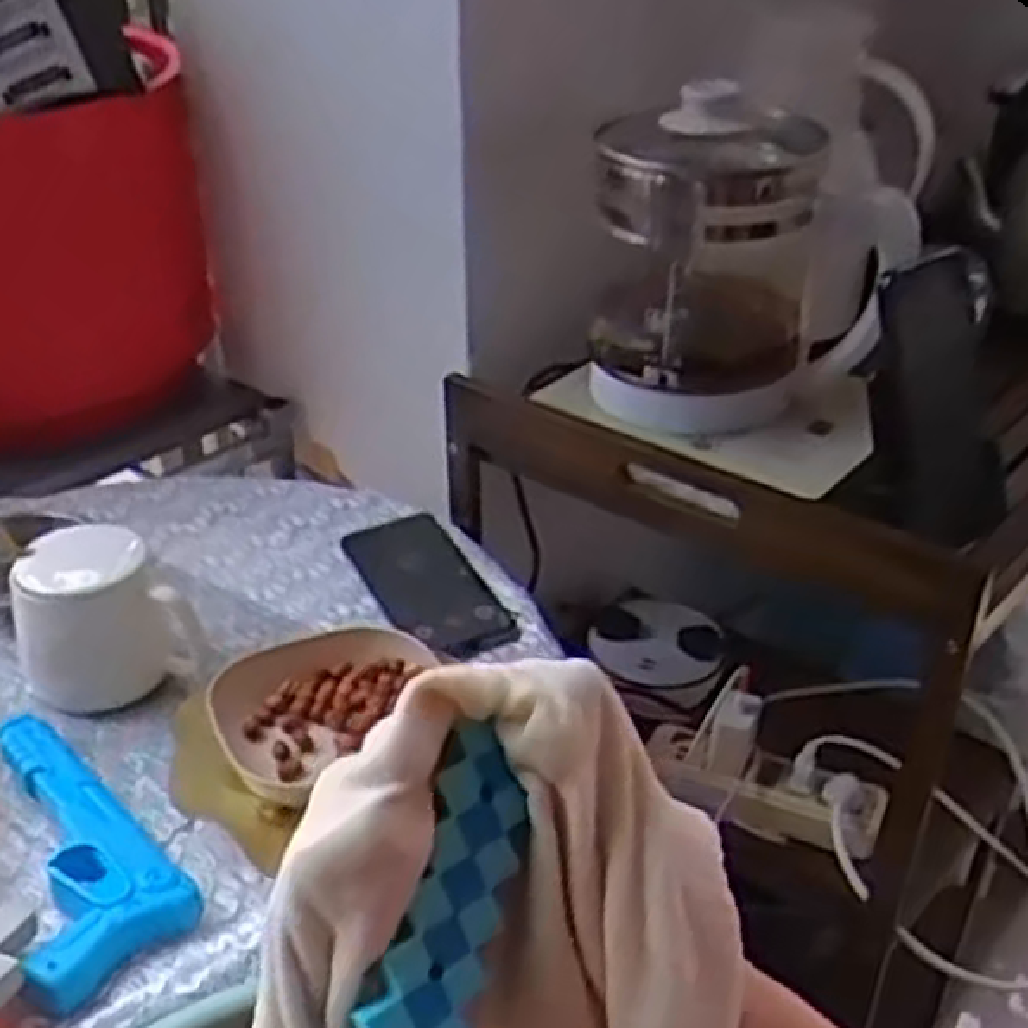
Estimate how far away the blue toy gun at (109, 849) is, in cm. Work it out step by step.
Opposite edges: (49, 724), (49, 1014)
Real span ≈ 16.1 cm
Apparent span = 1014 - 724 = 290 px
Focal length ≈ 1230 px
Depth = focal length * real span / apparent span = 1230 * 16.1 / 290 = 68.3 cm
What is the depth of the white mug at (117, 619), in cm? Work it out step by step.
Opposite edges: (100, 522), (100, 715)
Real span ≈ 12.4 cm
Apparent span = 715 - 522 = 193 px
Depth = focal length * real span / apparent span = 1230 * 12.4 / 193 = 79.0 cm
